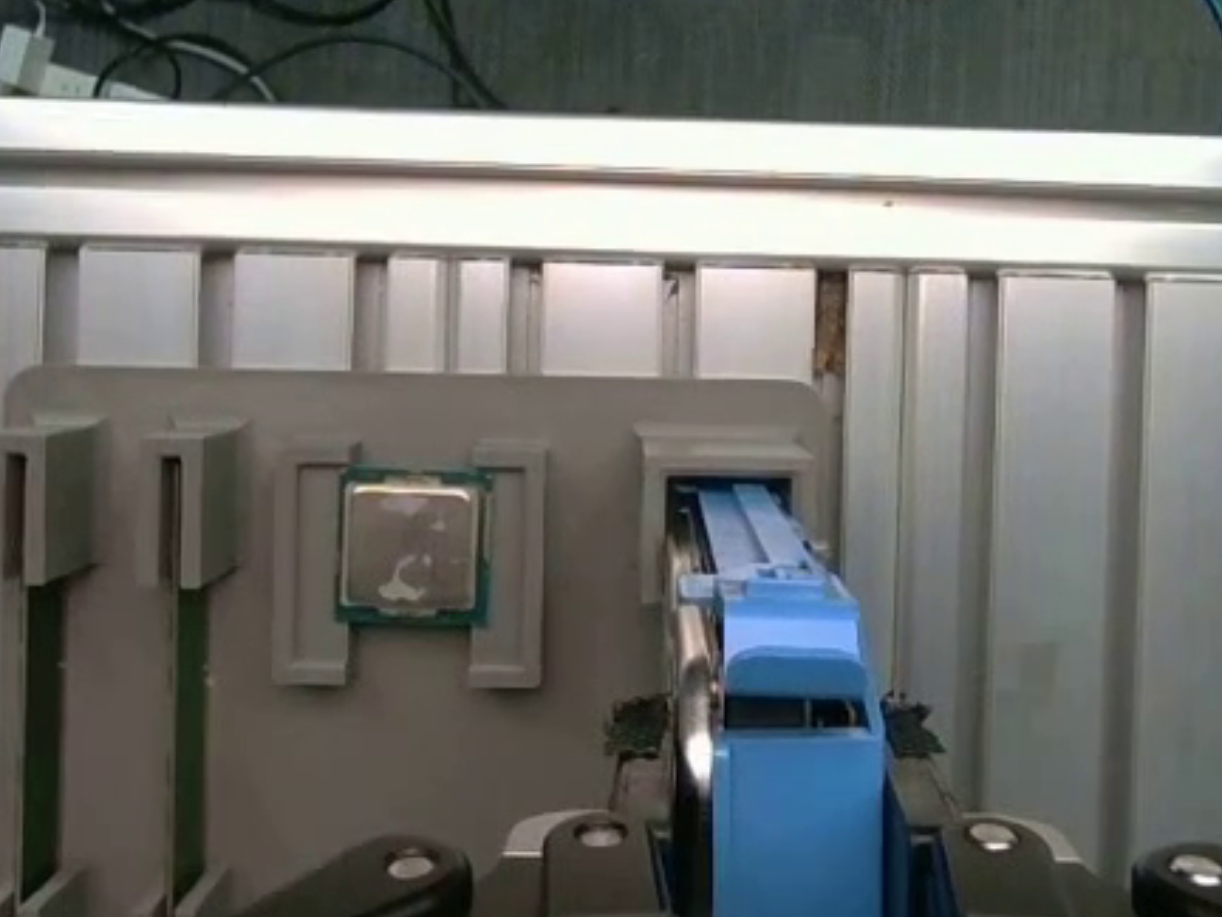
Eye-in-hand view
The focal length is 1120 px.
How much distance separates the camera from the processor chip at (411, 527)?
0.267 metres.
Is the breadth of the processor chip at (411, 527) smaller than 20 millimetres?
No.
